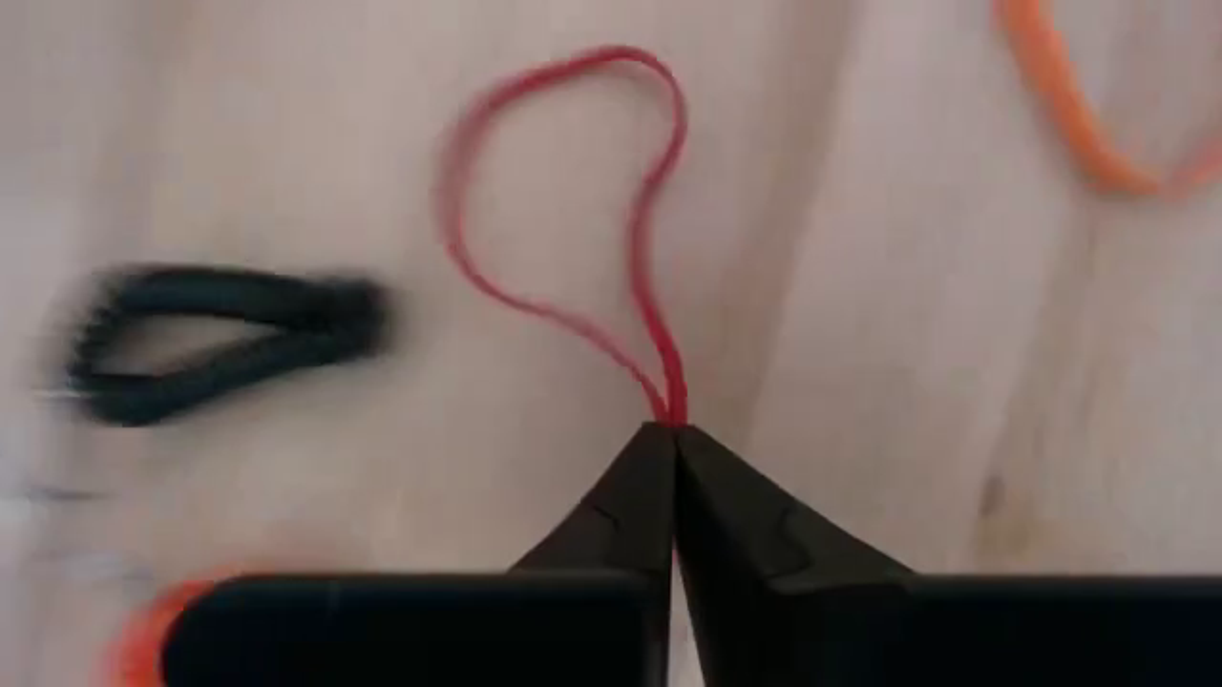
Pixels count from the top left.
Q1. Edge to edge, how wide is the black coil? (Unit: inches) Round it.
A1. 1

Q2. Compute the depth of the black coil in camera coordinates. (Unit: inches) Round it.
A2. 5

